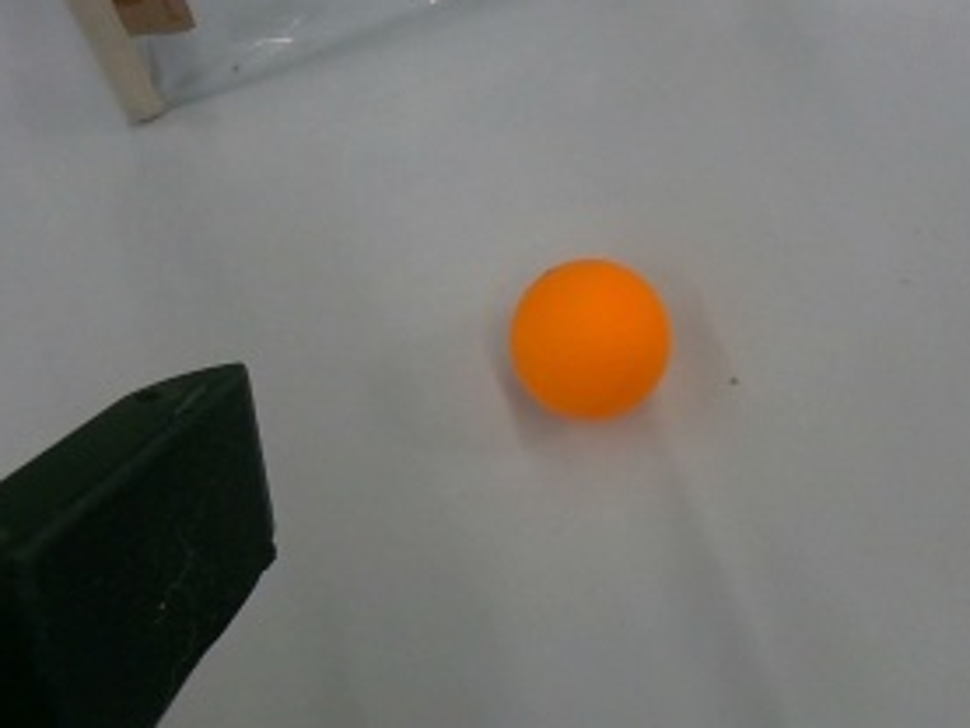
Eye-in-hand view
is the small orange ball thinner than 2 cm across Nope
